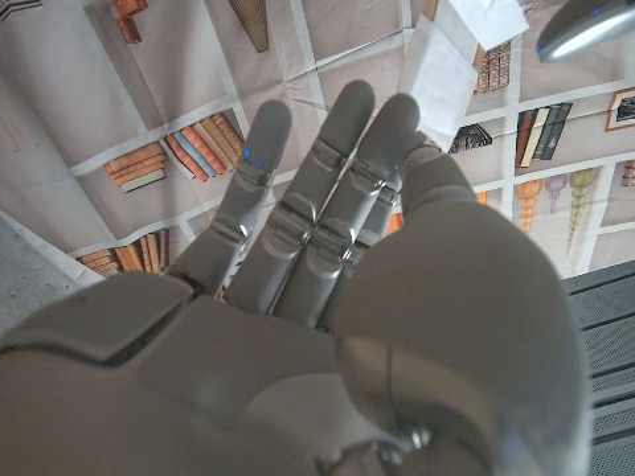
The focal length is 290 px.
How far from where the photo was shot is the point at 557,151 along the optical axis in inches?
23.85

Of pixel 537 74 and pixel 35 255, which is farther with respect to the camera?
pixel 35 255

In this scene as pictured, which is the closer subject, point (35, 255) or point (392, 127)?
point (392, 127)

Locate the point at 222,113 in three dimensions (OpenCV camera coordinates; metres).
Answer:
(-0.178, -0.217, 0.566)

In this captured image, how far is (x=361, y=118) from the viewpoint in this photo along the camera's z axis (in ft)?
0.365

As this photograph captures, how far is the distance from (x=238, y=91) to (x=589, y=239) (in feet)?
2.796

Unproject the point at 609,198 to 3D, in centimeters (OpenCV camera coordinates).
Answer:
(65.7, -8.0, 65.2)

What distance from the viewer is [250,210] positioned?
11.9 centimetres

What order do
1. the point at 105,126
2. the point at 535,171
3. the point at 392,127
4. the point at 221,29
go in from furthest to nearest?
the point at 535,171 → the point at 105,126 → the point at 221,29 → the point at 392,127

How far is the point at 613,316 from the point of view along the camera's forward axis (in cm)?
132.1

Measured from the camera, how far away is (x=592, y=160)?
24.20 inches

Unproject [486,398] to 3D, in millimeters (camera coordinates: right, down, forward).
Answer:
(26, 23, 43)

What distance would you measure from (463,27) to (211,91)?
1.703 ft

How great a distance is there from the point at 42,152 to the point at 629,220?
49.76 inches

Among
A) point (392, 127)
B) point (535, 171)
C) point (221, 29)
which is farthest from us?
point (535, 171)

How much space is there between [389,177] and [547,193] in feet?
2.371

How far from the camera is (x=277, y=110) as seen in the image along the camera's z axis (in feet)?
0.380

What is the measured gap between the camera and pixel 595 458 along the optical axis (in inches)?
39.41

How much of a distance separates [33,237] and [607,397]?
6.112 ft

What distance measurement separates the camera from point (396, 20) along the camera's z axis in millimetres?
505

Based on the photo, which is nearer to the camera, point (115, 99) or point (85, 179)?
point (115, 99)

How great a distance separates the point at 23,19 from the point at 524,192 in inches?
37.65

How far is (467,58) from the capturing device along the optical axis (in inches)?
5.32
